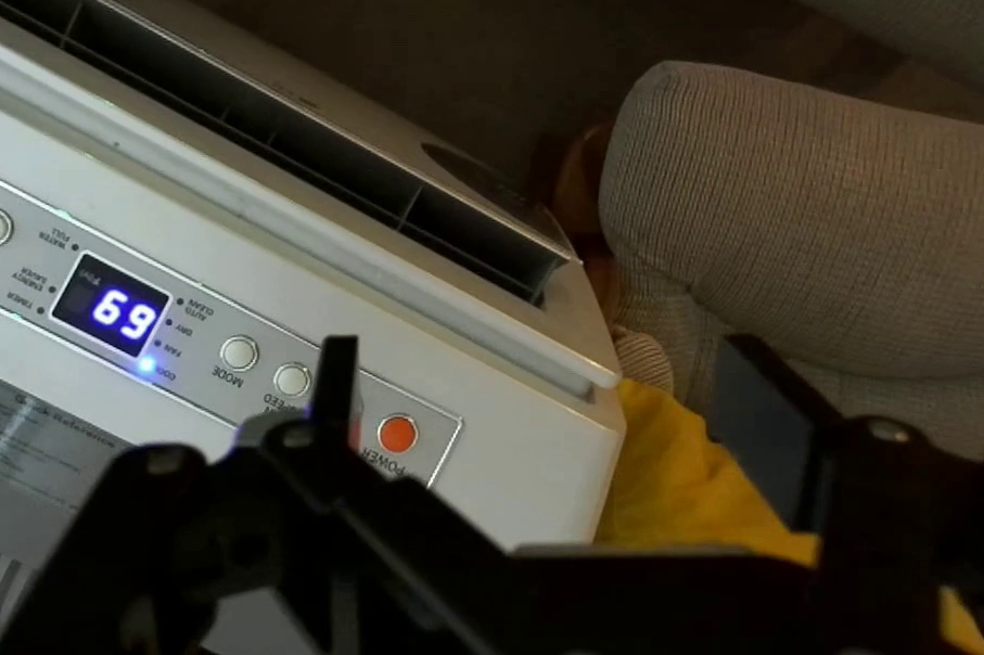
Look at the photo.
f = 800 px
width of the display, in inches? Tell me briefly. Looks like 1.6in.
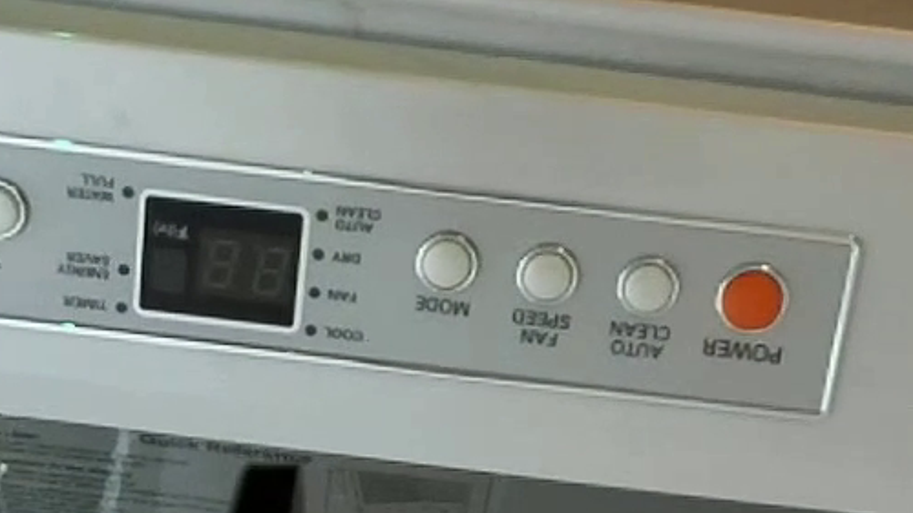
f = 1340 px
width of the small display, in inches? Tell me briefly. Looks like 1.6in.
